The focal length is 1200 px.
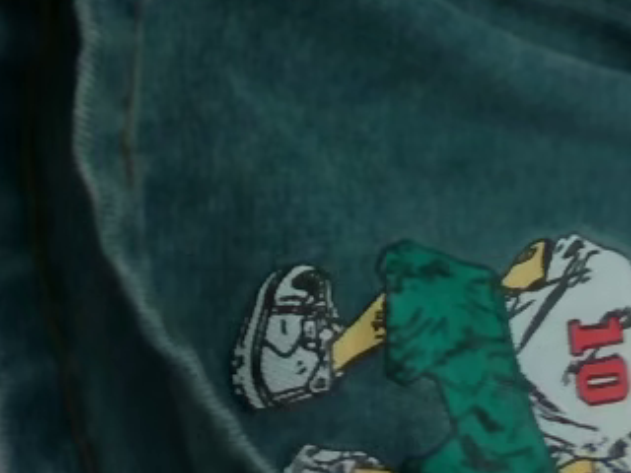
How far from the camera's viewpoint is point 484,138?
25.4cm

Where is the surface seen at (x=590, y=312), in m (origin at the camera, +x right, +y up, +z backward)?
(0.061, -0.017, -0.275)

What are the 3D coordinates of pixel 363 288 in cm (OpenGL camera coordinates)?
(0.8, -0.9, -20.7)

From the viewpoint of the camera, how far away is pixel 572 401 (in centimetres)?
26.2

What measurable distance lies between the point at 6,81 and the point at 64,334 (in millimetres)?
38

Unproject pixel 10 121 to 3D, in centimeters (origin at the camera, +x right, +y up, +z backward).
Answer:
(-4.4, 1.7, -17.4)

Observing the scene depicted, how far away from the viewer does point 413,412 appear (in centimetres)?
20.7

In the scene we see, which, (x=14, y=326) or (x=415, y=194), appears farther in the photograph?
(x=415, y=194)

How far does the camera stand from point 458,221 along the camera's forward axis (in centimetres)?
24.4

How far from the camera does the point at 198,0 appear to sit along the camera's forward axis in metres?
0.193

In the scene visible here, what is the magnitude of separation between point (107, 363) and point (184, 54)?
5.2cm

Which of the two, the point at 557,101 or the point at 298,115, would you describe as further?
the point at 557,101

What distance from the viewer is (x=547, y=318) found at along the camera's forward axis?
261 millimetres

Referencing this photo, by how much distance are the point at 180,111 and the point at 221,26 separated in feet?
0.061

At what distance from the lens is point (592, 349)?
27.3cm

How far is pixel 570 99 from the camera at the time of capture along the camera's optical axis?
0.864 feet

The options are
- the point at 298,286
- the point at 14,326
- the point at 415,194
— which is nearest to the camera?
the point at 14,326

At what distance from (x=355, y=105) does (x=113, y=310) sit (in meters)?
0.073

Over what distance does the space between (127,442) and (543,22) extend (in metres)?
0.139

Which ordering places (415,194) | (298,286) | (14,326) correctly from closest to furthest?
(14,326)
(298,286)
(415,194)

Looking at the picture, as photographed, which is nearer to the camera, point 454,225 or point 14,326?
point 14,326

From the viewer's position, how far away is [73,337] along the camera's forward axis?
6.78 inches

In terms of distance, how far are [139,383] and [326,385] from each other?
0.125ft
